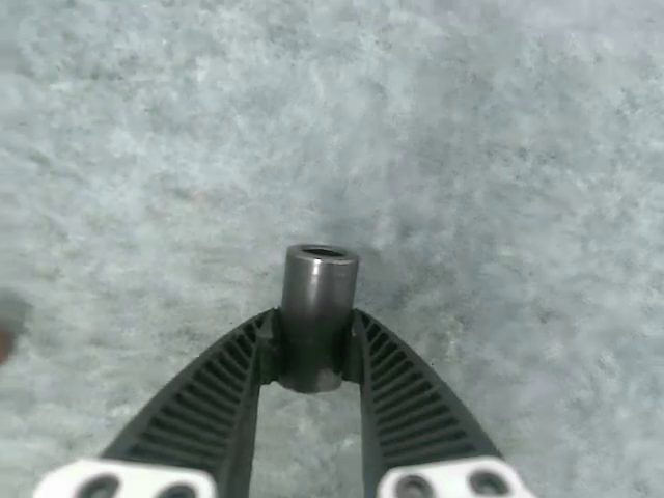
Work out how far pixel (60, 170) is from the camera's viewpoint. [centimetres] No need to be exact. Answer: 15 centimetres
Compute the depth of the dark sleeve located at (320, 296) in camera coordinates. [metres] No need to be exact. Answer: 0.12 metres
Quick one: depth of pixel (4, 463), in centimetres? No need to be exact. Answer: 14 centimetres
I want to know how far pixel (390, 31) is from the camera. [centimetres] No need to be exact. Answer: 16 centimetres
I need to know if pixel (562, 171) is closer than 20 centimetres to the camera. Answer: yes
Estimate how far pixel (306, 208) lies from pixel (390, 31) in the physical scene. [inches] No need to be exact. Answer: 3 inches
